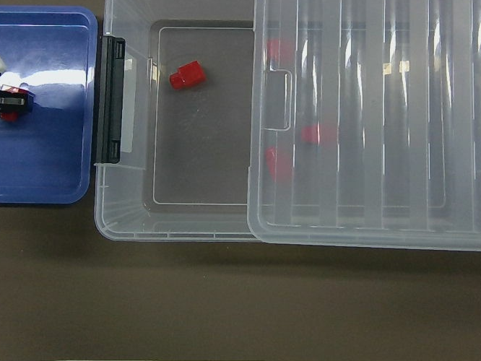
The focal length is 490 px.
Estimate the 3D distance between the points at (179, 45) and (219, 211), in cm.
29.9
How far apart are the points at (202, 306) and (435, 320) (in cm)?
38.6
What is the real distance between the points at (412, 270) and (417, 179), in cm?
23.7
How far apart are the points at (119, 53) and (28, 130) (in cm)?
27.2
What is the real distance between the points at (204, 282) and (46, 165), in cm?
33.2
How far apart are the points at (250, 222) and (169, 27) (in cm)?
39.6
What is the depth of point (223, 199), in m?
0.840
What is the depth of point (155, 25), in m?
0.877
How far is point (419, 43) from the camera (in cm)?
69.3
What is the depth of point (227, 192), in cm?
84.1
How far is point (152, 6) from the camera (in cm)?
87.5
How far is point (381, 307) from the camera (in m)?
0.817
